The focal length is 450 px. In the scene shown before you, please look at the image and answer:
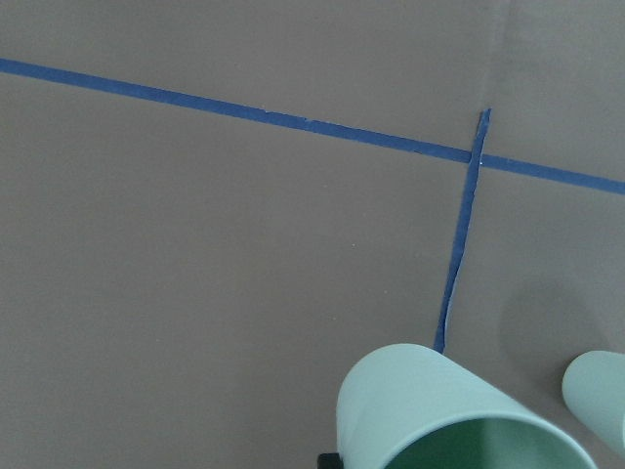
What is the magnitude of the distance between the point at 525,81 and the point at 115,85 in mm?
314

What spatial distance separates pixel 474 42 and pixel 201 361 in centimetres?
32.3

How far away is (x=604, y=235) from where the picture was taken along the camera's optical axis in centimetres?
36.2

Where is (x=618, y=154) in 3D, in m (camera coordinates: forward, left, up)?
(0.361, -0.245, 0.065)

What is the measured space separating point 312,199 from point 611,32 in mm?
274

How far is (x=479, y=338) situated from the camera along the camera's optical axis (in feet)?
1.17

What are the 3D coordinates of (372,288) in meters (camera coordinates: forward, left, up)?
(0.351, -0.046, -0.040)

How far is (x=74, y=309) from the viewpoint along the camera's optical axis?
339 mm

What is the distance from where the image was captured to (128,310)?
1.119ft

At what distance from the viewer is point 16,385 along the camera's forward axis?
338 millimetres

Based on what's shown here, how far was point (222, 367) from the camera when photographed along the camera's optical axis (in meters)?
0.35

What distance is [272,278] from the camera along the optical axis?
0.35 m

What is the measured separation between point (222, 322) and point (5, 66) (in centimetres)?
24.7

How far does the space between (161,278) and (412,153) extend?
0.703ft

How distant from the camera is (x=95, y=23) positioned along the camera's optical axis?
1.098ft

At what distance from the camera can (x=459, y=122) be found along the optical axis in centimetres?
35.3

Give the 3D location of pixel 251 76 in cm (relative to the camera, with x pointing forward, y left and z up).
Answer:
(34.2, 4.6, 12.1)

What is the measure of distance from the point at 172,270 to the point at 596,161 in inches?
13.49
